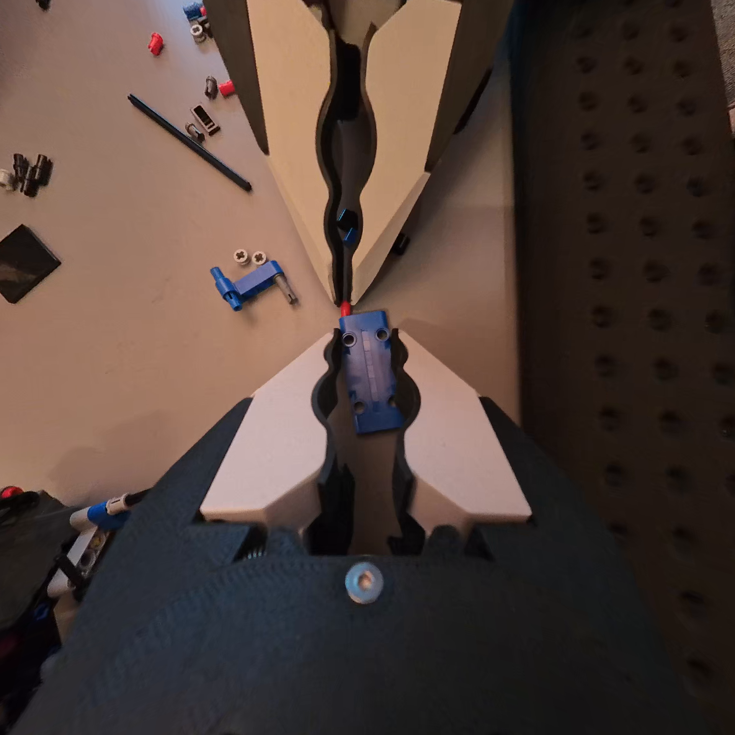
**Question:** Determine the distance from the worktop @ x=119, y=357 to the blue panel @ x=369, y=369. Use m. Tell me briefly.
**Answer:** Roughly 0.128m.

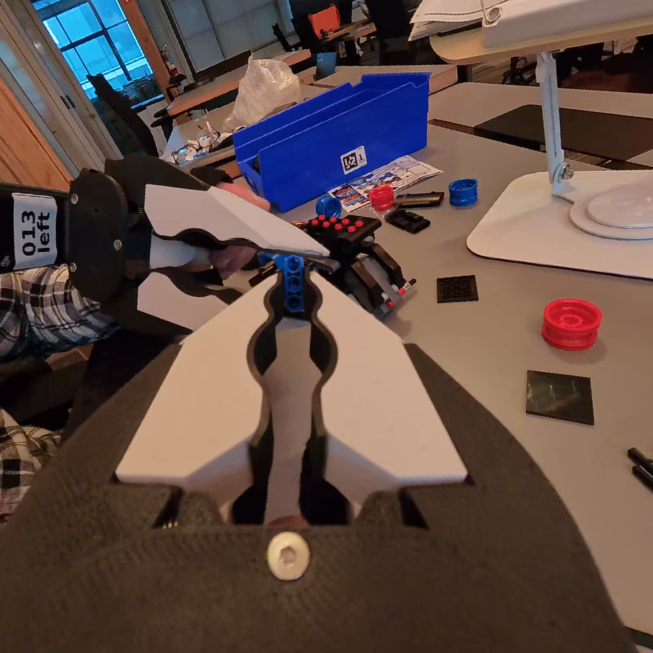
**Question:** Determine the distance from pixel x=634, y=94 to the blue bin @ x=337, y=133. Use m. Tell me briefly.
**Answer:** Roughly 0.395m.

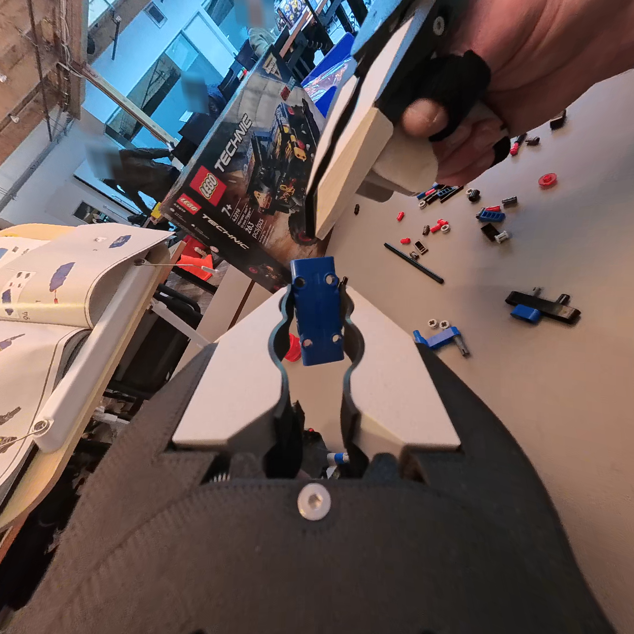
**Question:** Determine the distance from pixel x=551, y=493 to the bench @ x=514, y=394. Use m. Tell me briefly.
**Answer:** Roughly 0.051m.

